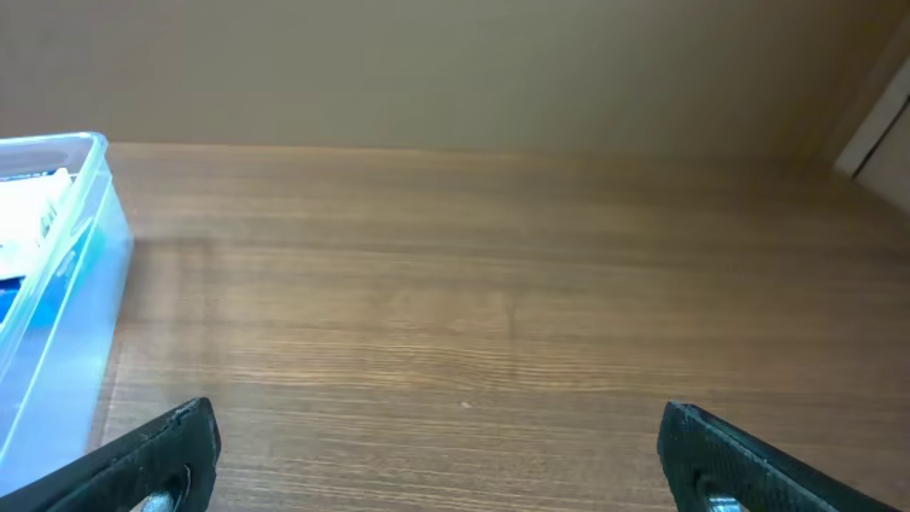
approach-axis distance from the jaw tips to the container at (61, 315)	14.4 cm.
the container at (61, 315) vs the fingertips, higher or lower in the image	Higher.
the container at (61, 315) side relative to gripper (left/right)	Left.
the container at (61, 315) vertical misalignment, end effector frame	6.5 cm down.
